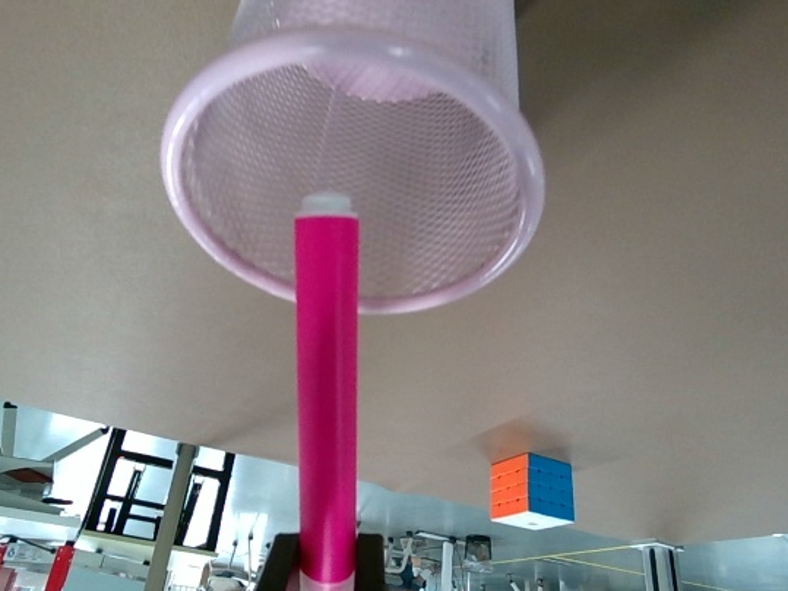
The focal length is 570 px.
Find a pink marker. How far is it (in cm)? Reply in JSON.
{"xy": [325, 405], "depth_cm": 12.5}
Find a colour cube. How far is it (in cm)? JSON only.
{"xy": [531, 490], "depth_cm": 53.3}
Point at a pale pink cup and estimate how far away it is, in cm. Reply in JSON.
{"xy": [372, 171], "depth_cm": 19.0}
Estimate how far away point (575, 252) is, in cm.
28.2
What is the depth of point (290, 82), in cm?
18.5
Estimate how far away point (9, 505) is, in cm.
150.5
